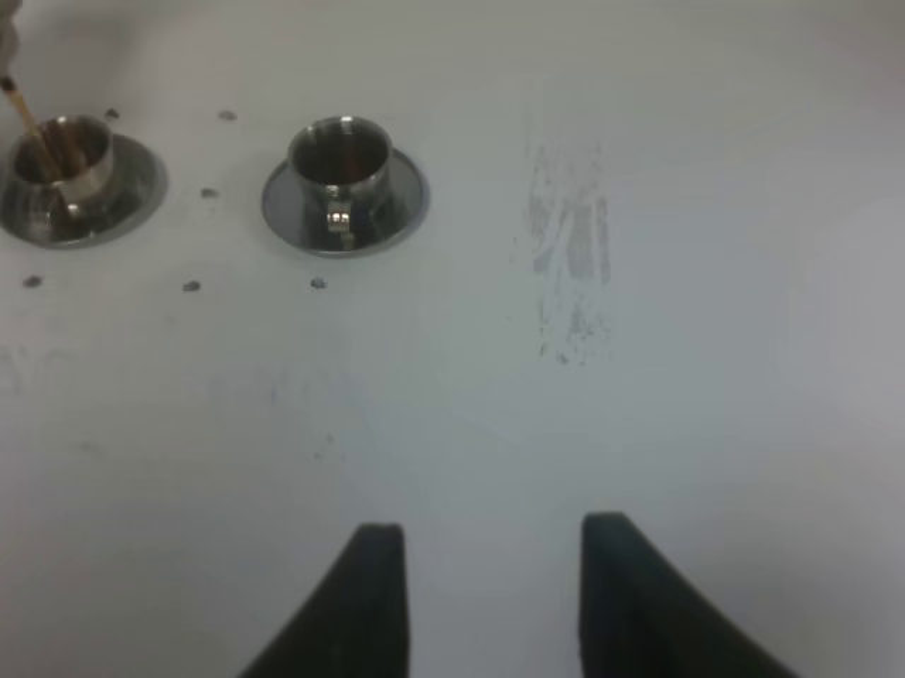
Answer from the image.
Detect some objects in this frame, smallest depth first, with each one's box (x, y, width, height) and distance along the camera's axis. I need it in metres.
- metal saucer: [262, 150, 166, 107]; 0.491 m
- metal cup: [10, 116, 105, 96]; 0.495 m
- metal cup: [288, 117, 105, 133]; 0.496 m
- metal saucer: [0, 136, 167, 113]; 0.510 m

